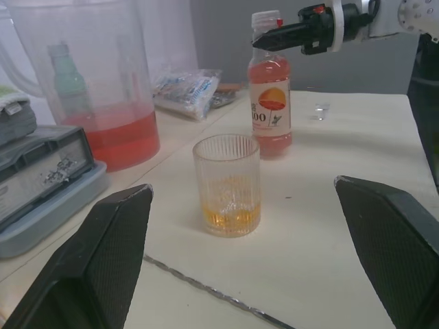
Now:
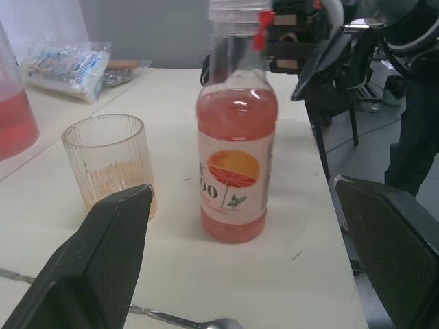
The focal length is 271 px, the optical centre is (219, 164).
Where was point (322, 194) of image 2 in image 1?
hidden
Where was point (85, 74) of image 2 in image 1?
[198, 96]
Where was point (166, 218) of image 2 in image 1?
[268, 230]
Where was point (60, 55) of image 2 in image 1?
[178, 81]
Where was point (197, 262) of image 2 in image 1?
[298, 276]
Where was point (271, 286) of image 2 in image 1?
[376, 314]
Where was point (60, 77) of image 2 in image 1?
[177, 98]
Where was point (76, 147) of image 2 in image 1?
[203, 159]
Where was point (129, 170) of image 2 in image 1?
[243, 183]
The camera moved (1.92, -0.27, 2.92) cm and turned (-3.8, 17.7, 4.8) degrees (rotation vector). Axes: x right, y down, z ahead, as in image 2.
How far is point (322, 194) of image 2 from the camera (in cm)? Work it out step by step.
In image 1: hidden, so can't triangulate
Estimated depth ≈ 29.6 cm
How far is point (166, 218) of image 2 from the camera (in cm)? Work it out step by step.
In image 1: (268, 230)
Lens distortion: small
Without the rotation = (268, 230) rotated by (3.8, -17.7, -4.8) degrees = (188, 210)
Parallax in x = 188 − 166 = 22 px
Pixels from centre = 188 − 219 = -31 px
Depth = (focal length × move right − pixels from centre × move ahead) / parallax = (271 × 1.92 − (-31) × 2.92) / 22 = (520.32 − (-90.52)) / 22 = 610.84 / 22 = 27.8 cm
